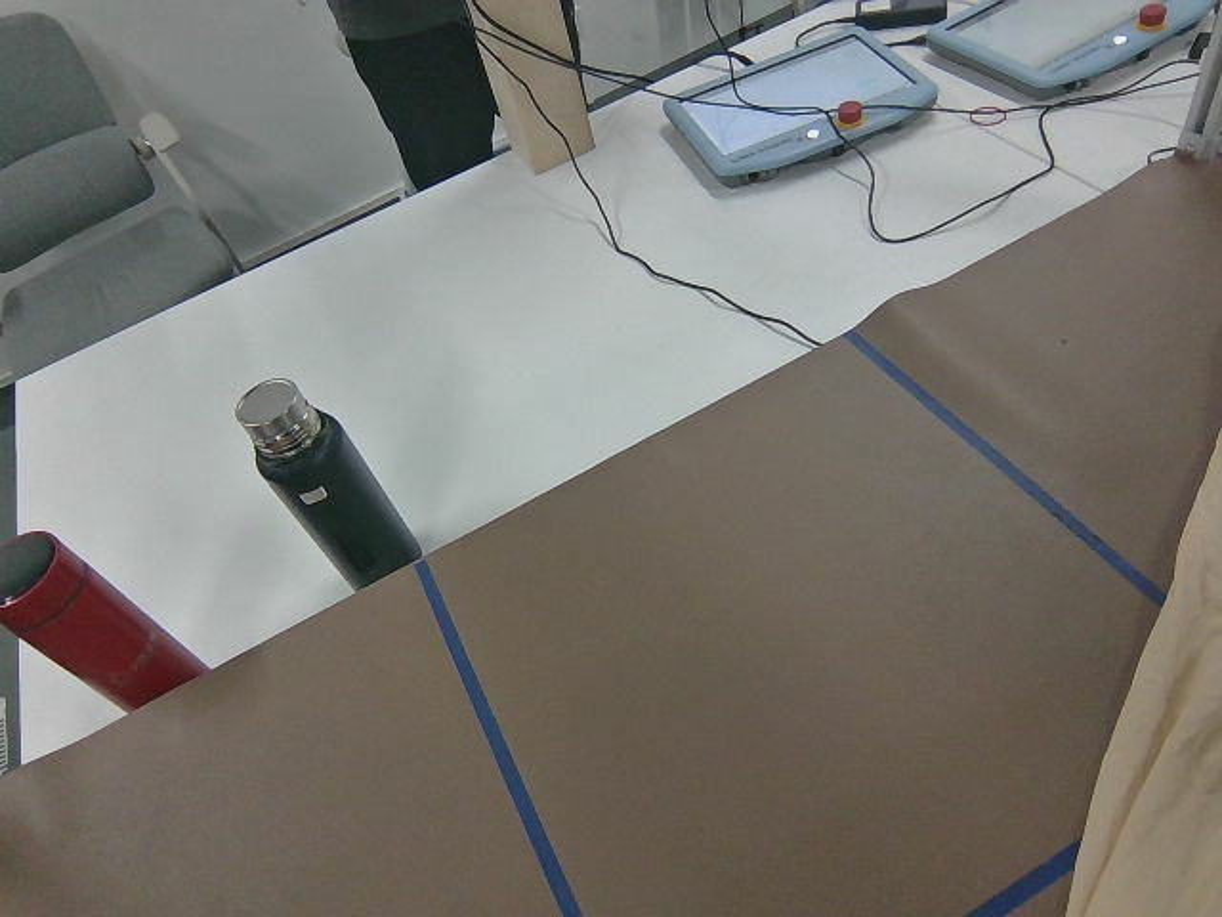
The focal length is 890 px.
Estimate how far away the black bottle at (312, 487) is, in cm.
66.5
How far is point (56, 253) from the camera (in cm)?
202.5
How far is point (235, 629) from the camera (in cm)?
81.0
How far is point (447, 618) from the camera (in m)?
0.649
